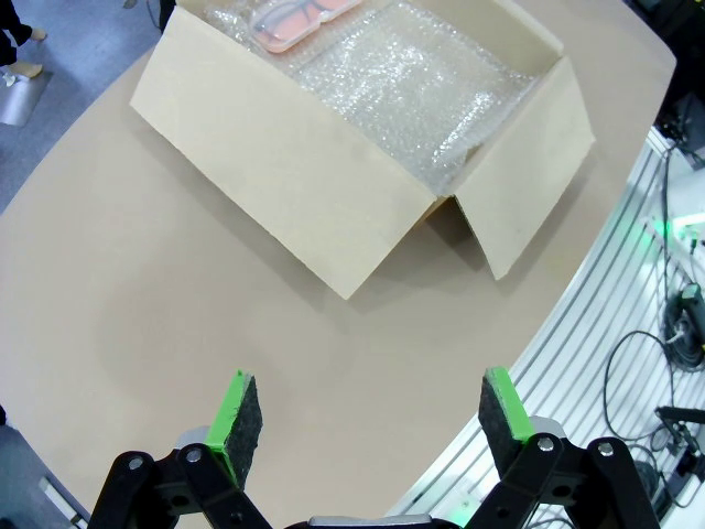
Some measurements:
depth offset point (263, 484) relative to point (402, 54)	-0.07 meters.
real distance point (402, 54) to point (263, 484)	0.52 meters.
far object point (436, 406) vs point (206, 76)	Point (436, 406).
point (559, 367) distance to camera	0.57 meters.
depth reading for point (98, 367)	0.37 meters.
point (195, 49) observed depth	0.34 meters.
